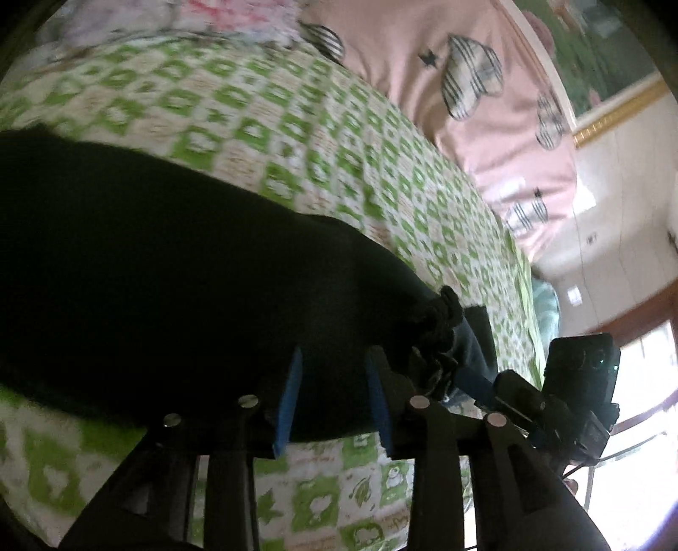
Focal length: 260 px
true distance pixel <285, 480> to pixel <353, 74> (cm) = 59.7
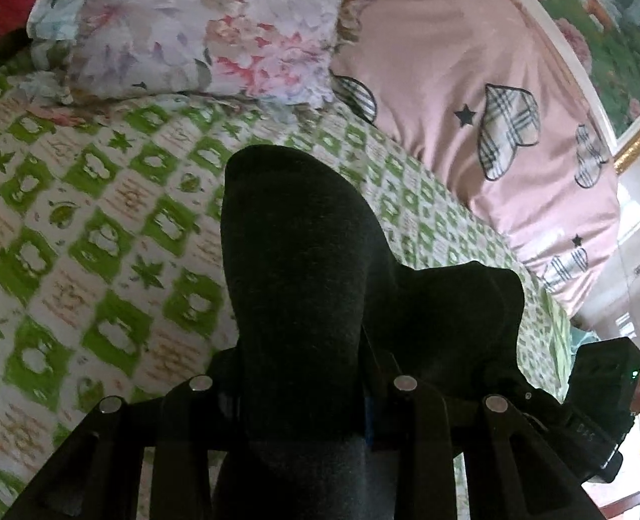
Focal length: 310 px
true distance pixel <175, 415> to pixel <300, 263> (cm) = 6.7
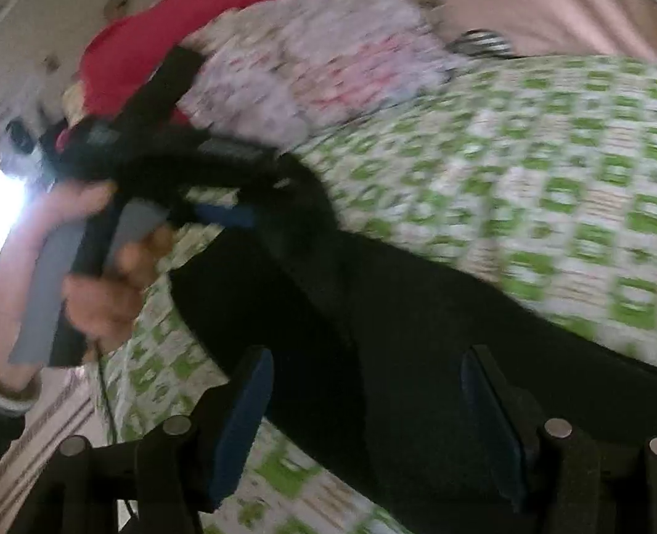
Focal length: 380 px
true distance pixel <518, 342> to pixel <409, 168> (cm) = 25.4
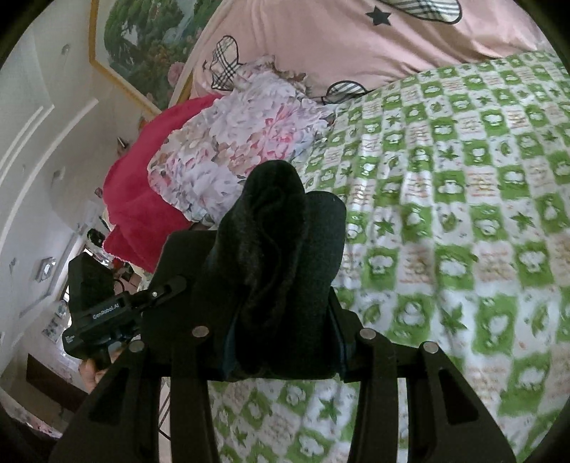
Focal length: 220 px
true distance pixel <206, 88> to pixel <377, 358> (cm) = 72.8
